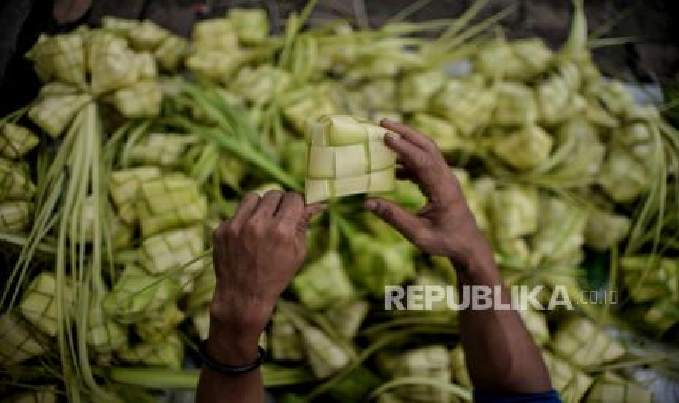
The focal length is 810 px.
In camera coordinates, the woven ketupat casing @ (346, 158) has a depth of 82 cm.
Of the black beaded bracelet and the spot at (60, 72), the one in front from the camera's view is the black beaded bracelet.
Of the spot at (530, 208) and the spot at (5, 243), the shallower in depth is the spot at (5, 243).
The distance from the woven ketupat casing @ (346, 158) to the spot at (530, 208) is 42 cm.
